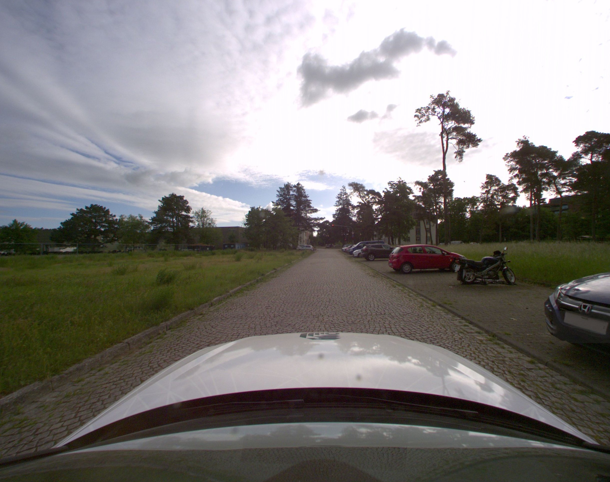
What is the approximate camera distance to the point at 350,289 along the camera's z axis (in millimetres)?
8107

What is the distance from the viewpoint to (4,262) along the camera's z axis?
2020cm

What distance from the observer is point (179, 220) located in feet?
258

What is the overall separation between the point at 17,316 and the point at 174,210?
81929mm

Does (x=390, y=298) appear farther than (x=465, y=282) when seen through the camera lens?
No

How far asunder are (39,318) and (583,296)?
851cm

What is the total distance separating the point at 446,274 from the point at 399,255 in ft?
7.67

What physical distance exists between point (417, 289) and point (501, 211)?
7581 cm

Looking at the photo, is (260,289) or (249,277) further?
(249,277)

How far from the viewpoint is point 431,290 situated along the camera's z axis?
7.88 metres

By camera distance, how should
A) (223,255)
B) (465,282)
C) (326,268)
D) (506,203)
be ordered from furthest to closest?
(506,203), (223,255), (326,268), (465,282)

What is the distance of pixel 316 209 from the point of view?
79.0m

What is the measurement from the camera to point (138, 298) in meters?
5.89

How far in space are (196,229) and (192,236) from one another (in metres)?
4.89

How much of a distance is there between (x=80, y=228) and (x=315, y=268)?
99.8 metres

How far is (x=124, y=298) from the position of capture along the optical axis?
260 inches

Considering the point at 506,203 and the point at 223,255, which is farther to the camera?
the point at 506,203

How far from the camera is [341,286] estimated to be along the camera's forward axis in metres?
8.72

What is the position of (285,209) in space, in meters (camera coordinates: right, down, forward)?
(-5.81, -9.79, 76.55)

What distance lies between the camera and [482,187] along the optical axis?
230ft

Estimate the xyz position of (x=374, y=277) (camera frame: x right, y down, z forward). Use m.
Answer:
(3.33, 1.70, 11.33)

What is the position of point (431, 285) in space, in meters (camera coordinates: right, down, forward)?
(4.65, 1.62, 8.67)

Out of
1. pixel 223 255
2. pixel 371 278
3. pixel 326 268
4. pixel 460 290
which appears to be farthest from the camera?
pixel 223 255
